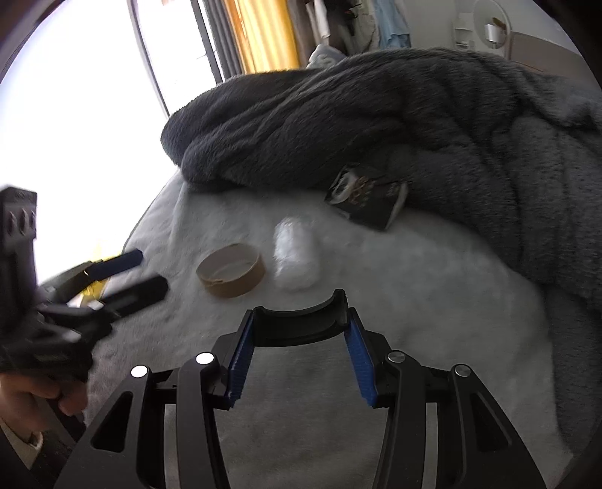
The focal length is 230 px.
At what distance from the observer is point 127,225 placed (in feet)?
3.948

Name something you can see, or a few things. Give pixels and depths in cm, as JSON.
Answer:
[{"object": "pale grey bed cover", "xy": [432, 320], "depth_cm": 14.0}]

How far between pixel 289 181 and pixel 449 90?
0.216 meters

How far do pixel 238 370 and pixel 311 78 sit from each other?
11.80 inches

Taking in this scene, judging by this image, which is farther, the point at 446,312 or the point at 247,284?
the point at 247,284

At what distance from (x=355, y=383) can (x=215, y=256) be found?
15.4cm

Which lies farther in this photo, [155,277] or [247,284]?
[247,284]

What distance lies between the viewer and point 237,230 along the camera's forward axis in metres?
0.247

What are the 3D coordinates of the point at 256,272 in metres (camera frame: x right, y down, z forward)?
(-0.035, 0.015, 0.183)

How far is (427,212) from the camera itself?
218mm

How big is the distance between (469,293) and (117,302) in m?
0.239

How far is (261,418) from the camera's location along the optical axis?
113 millimetres

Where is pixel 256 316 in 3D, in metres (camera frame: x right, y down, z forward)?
(-0.023, 0.032, 0.113)

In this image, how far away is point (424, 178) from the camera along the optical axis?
19.6 cm

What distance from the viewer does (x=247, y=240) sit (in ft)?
0.756

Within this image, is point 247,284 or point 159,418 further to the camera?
point 247,284

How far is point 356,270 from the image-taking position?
18.4cm

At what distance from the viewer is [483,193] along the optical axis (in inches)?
6.05
